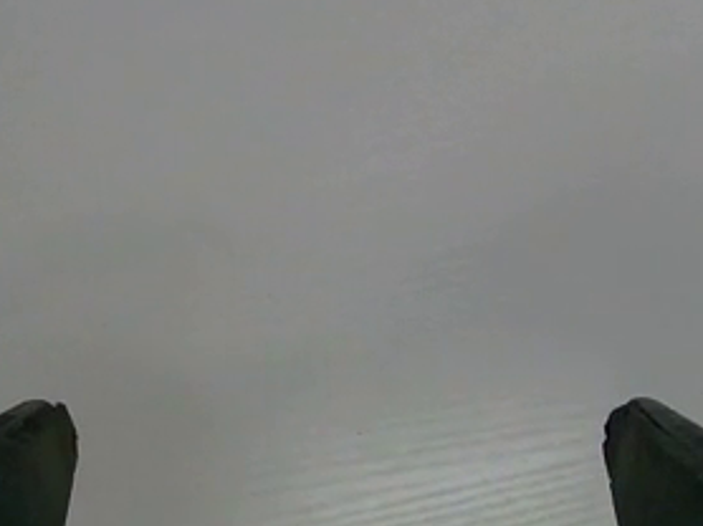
The real-world distance between the spot at (56, 489) and the spot at (524, 54) is approximately 23.8 cm.
Relative to the camera, the spot at (375, 203) sits at a depth of 33.0 cm.
The actual distance between the spot at (375, 203) and the spot at (618, 297) is close to 8.5 cm.
Of the spot at (89, 251) and the spot at (56, 489), the camera is closer to the spot at (56, 489).
The spot at (524, 54) appears at a camera distance of 33.4 cm.
Going straight from the spot at (522, 112) to the spot at (496, 367) covers 8.6 cm.
